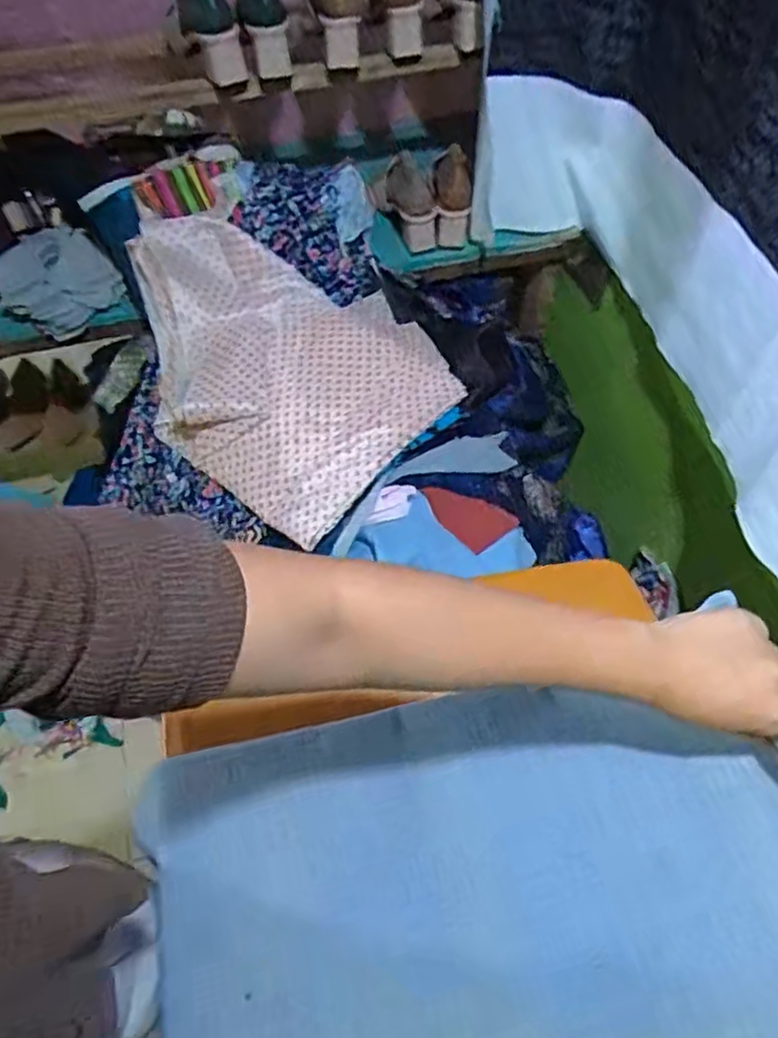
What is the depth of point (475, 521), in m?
0.867
